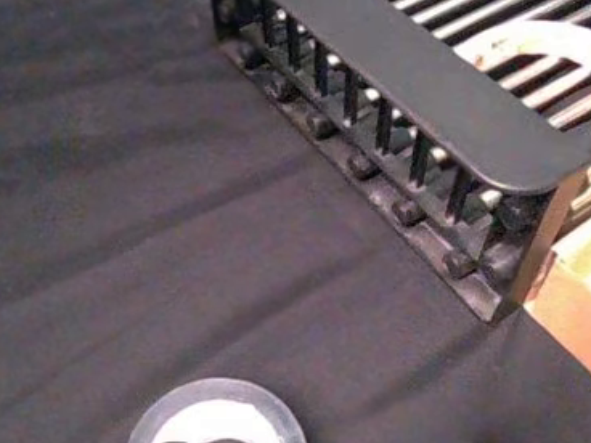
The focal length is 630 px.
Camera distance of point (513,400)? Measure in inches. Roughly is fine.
About 9 in
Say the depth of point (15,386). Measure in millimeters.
About 234 mm
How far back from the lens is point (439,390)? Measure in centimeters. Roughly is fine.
About 22 cm
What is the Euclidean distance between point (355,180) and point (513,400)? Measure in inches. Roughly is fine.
About 5 in
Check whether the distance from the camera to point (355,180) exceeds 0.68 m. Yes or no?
No
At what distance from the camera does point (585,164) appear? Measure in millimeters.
About 172 mm
